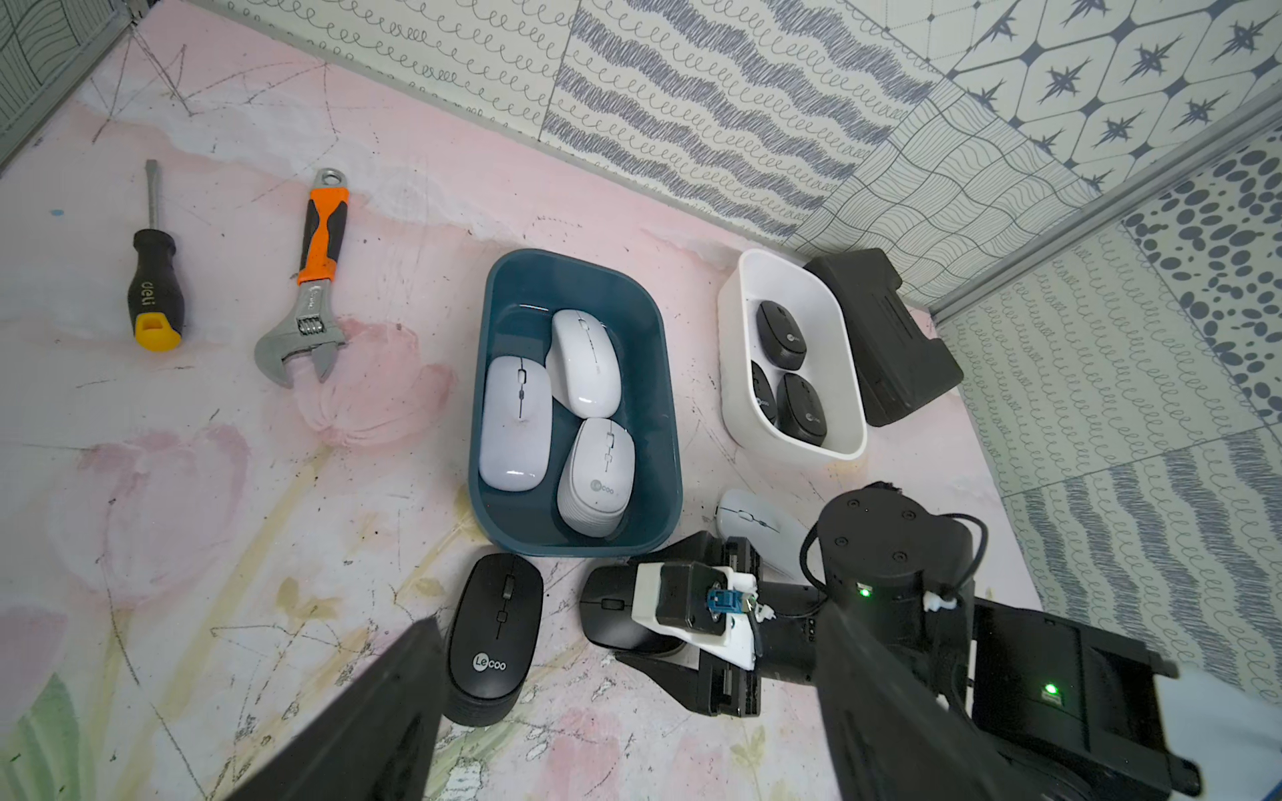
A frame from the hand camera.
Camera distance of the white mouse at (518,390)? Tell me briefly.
37.7 centimetres.

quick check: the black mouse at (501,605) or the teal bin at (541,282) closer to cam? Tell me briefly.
The black mouse is nearer.

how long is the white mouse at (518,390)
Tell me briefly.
10.7 centimetres end to end.

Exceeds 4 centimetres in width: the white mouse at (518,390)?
Yes.

